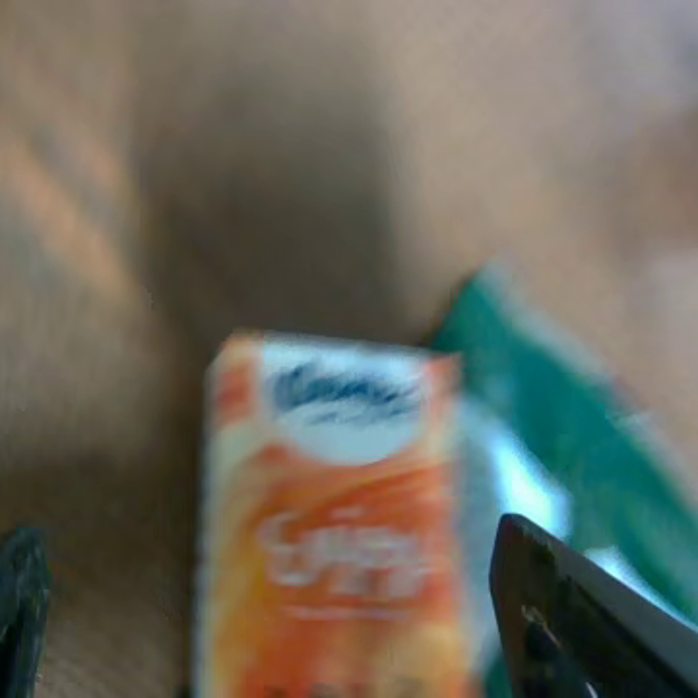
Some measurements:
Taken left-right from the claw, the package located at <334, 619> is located 0.5 inches to the right.
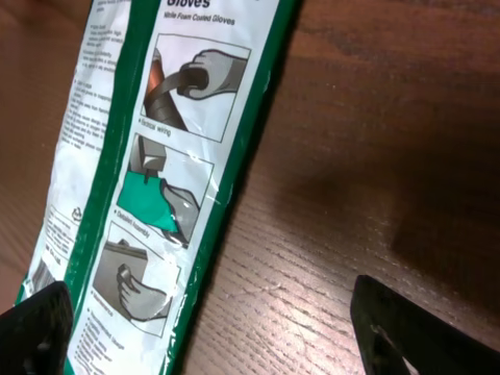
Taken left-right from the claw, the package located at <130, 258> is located 1.4 inches to the left.
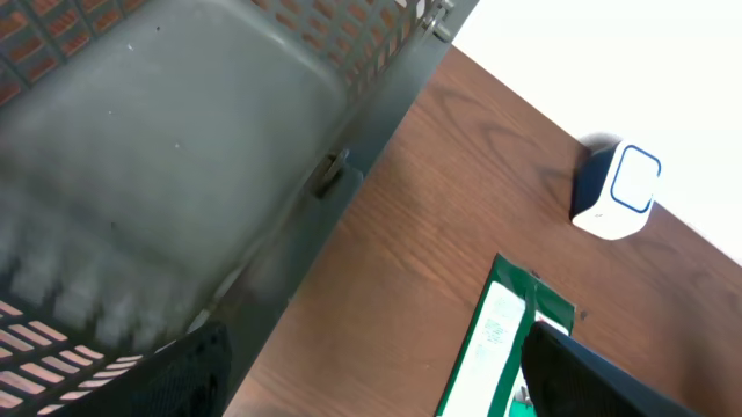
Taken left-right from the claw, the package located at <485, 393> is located 5.0 inches to the right.
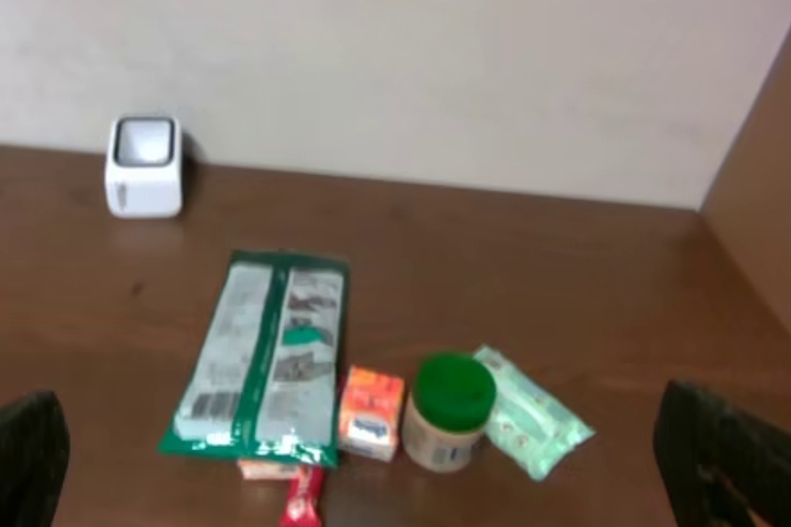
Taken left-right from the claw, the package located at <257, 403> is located 3.1 inches to the left.
